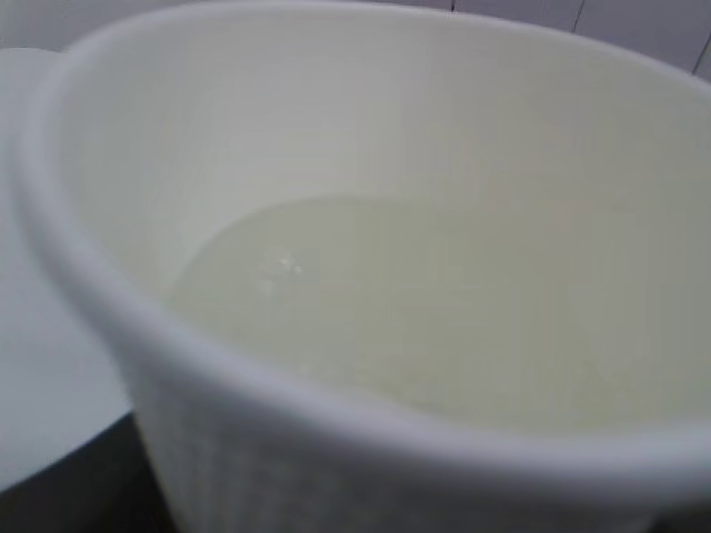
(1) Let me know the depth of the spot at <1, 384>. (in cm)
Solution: 21.7
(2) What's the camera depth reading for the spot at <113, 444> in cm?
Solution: 8.2
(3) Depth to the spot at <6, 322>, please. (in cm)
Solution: 24.2
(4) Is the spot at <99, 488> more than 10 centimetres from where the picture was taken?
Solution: no
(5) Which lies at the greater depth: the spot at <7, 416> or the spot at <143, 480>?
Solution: spot at <7, 416>
